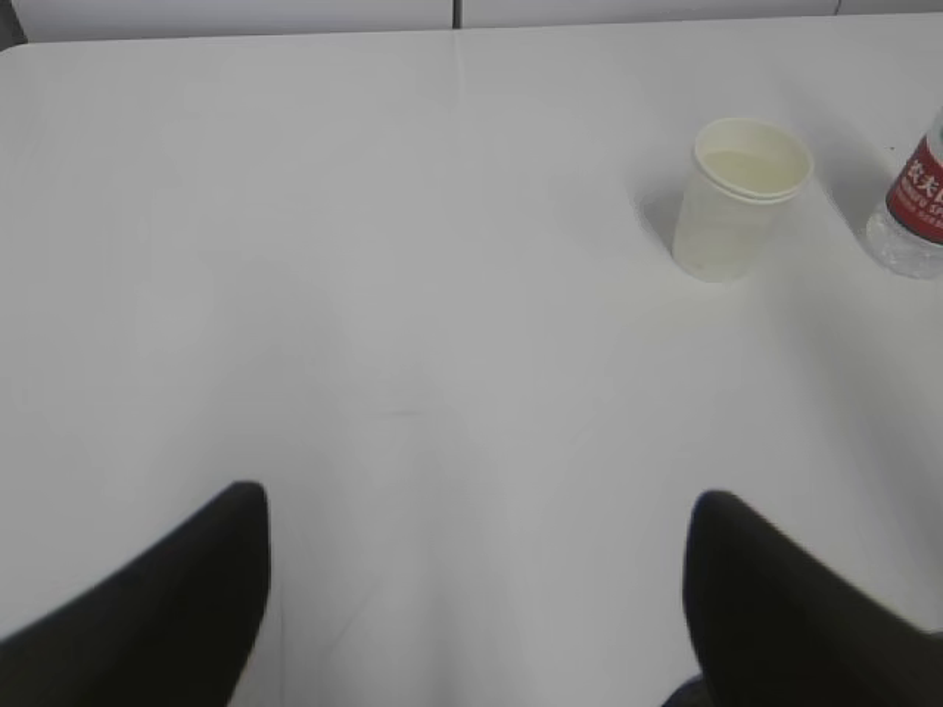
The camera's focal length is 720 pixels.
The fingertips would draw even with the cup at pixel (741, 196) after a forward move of 12.7 inches.
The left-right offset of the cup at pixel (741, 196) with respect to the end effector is 6.0 inches to the right.
